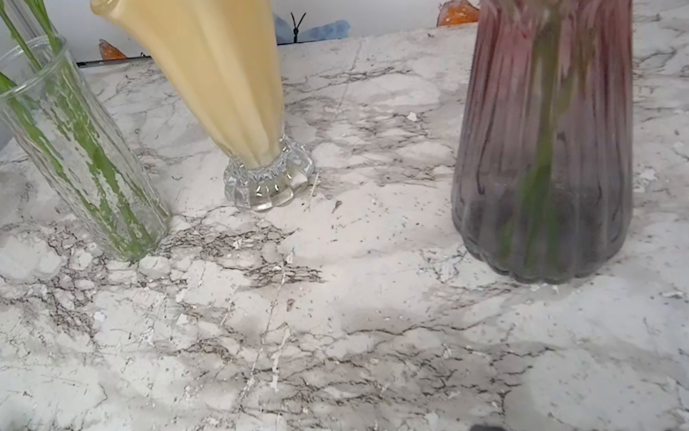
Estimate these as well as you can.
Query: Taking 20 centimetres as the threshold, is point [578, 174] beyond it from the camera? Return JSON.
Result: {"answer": true}
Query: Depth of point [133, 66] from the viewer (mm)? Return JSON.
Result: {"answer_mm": 687}
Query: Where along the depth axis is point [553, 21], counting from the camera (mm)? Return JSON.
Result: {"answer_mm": 238}
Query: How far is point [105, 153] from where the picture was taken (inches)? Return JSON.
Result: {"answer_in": 14.1}
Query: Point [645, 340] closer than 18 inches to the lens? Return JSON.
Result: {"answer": true}
